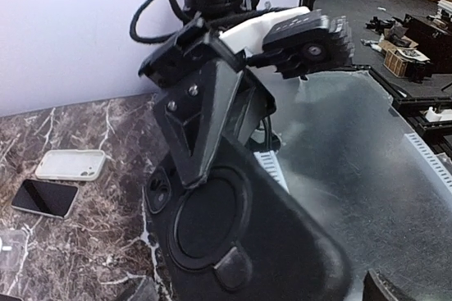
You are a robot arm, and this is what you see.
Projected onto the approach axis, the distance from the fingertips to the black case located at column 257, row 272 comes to 0.7 cm.
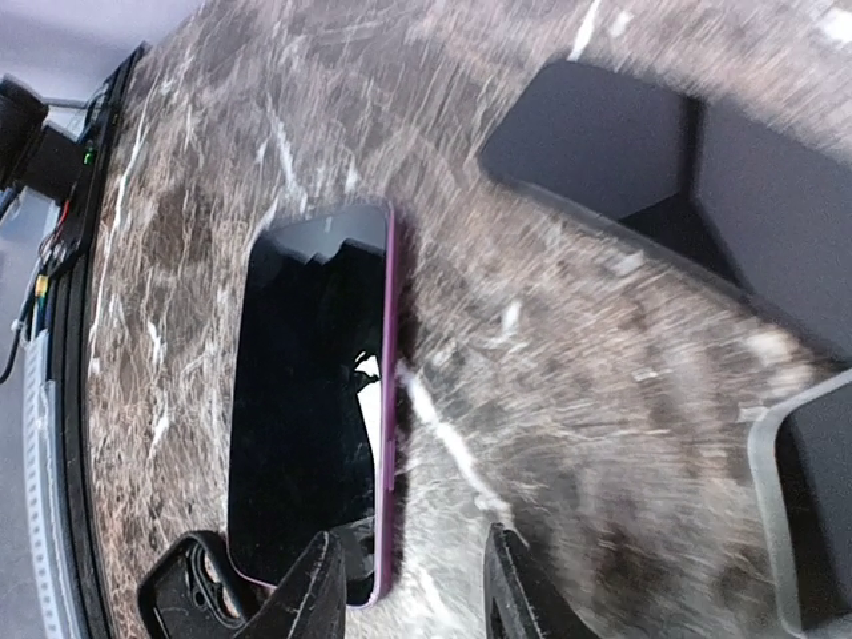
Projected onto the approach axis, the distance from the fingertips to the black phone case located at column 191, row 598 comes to 3.0 cm.
